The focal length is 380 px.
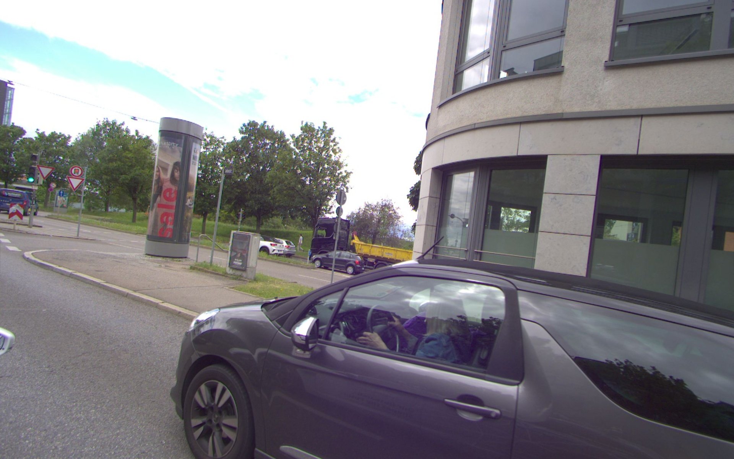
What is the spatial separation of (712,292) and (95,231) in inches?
1249

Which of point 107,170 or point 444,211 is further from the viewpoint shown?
point 107,170

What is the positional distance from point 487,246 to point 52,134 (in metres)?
59.6

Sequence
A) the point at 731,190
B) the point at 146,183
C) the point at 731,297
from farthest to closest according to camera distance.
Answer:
1. the point at 146,183
2. the point at 731,190
3. the point at 731,297

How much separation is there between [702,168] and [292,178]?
29088 mm

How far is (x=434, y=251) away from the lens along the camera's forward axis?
272 inches

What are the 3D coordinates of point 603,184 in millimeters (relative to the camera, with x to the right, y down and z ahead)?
(3039, -685, 4875)

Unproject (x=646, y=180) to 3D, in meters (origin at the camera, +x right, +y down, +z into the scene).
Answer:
(4.71, -0.97, 6.40)

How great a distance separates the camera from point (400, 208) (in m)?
40.3

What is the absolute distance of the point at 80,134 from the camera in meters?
51.3

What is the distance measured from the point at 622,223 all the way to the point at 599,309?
389 centimetres

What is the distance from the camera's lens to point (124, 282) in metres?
7.51

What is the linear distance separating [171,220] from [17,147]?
51771mm

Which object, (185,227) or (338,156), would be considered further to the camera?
(338,156)

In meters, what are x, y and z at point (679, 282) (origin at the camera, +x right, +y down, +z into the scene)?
(3.65, 0.48, 4.44)

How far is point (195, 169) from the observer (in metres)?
14.0

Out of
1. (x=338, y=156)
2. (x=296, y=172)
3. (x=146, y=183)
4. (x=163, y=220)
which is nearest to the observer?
(x=163, y=220)

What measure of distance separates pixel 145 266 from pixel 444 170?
8.71 m

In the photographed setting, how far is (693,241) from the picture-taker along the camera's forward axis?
4390 millimetres

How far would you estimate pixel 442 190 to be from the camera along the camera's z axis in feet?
22.5

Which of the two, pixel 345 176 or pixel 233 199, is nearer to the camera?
pixel 345 176

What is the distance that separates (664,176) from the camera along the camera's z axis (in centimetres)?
604

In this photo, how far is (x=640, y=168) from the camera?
471 centimetres
